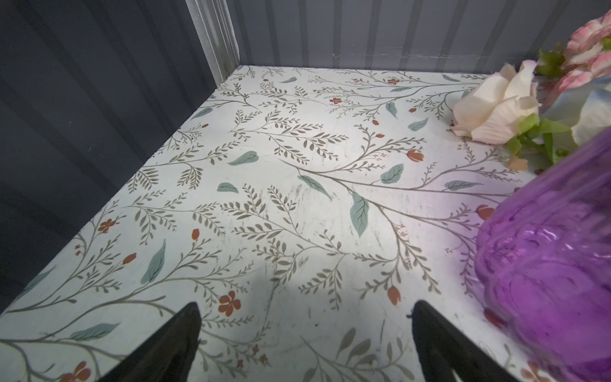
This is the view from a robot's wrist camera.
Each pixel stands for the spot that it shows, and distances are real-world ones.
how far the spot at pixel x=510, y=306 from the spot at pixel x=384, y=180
4.5 inches.
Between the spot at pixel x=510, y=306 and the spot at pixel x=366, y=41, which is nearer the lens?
The spot at pixel x=510, y=306.
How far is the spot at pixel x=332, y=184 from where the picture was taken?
7.8 inches.
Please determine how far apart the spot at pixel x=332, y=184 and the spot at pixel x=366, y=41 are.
11.1 inches.
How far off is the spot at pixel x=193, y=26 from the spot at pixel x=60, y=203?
11.9 inches.
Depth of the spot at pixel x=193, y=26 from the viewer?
13.8 inches.
